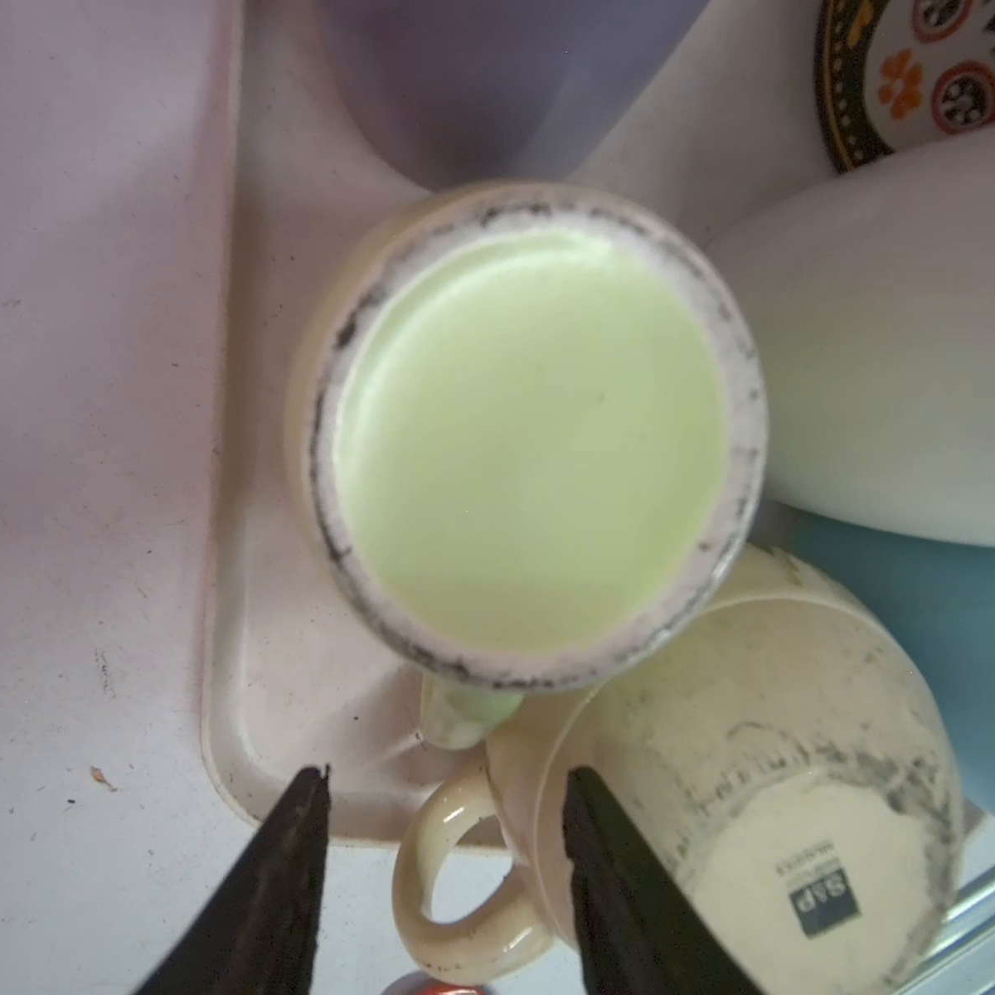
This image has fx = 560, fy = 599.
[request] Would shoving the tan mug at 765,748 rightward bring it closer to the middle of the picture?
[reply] No
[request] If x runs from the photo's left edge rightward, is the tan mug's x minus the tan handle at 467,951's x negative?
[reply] No
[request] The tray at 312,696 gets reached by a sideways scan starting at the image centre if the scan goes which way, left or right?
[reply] Left
